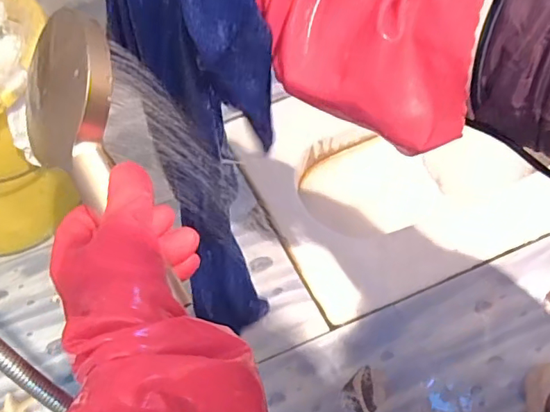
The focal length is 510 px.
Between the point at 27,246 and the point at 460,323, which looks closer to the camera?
the point at 460,323

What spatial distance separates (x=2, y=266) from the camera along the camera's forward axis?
734 millimetres

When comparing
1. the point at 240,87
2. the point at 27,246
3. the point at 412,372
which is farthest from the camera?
the point at 27,246

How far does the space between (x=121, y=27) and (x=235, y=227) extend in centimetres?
40.1

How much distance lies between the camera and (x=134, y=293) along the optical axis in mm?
274

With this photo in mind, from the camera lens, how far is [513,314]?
0.668m

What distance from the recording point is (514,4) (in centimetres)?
32.7

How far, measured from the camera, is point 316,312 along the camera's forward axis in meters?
0.684

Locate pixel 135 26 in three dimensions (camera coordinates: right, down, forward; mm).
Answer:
(-109, -135, 416)

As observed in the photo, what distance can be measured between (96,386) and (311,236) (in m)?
0.545

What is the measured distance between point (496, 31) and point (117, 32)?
278 mm

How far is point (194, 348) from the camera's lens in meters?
0.268

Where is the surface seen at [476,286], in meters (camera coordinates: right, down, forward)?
(0.271, 0.113, 0.697)

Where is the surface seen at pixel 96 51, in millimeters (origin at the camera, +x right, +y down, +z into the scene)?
(-114, -95, 339)

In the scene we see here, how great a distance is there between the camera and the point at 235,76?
0.416 metres

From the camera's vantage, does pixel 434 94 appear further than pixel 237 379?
Yes

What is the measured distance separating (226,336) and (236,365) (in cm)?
2.3

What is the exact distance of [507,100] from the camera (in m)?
0.334

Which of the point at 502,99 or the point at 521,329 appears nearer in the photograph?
the point at 502,99

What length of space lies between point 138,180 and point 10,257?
0.509 m

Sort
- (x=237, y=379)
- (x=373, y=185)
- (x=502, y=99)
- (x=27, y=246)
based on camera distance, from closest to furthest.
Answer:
(x=237, y=379)
(x=502, y=99)
(x=27, y=246)
(x=373, y=185)

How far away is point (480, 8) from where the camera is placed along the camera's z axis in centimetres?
34.1

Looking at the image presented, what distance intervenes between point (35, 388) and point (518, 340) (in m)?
0.579
